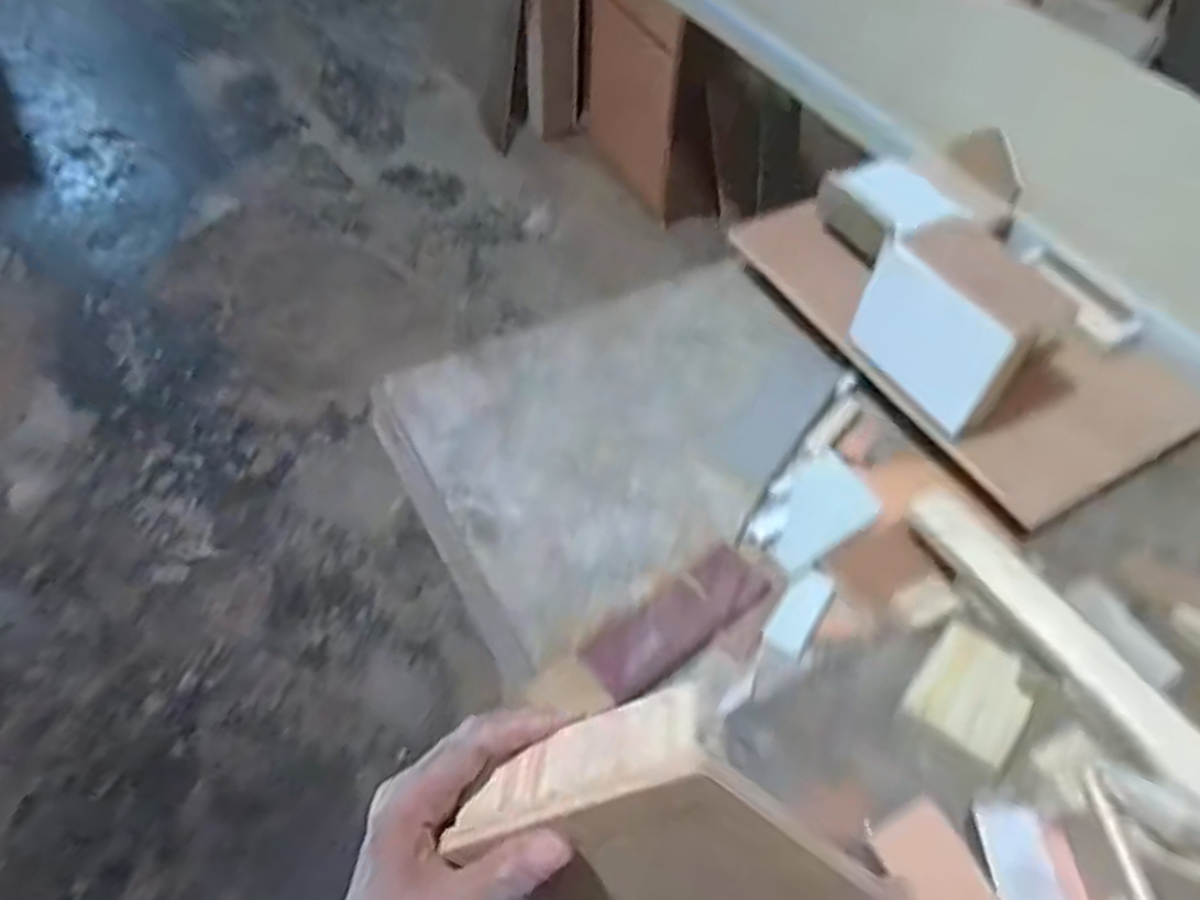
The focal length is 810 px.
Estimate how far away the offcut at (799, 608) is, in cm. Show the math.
Endpoints: (820, 570), (779, 653)
True span ≈ 7.2 cm
Span in pixels = sqrt((820 - 779)^2 + (653 - 570)^2) = 93 px
Depth = focal length * true span / span in pixels = 810 * 7.2 / 93 = 62.7 cm
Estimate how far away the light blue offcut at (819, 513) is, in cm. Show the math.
Endpoints: (774, 561), (873, 491)
True span ≈ 10.2 cm
Span in pixels = sqrt((873 - 774)^2 + (561 - 491)^2) = 121 px
Depth = focal length * true span / span in pixels = 810 * 10.2 / 121 = 68.3 cm
